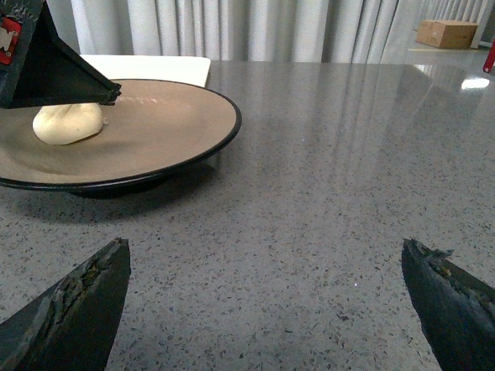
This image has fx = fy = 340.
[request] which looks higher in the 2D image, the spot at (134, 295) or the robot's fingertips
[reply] The robot's fingertips are higher in the 2D image.
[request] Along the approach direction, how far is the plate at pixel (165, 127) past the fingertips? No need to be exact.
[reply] Estimated 9 in.
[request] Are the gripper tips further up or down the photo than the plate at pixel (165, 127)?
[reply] In the photo, the gripper tips appear further down.
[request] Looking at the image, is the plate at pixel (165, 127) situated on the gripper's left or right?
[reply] Left, I think.
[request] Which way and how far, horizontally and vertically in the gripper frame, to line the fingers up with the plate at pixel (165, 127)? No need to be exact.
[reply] You'd move 3 in left and 2 in down.
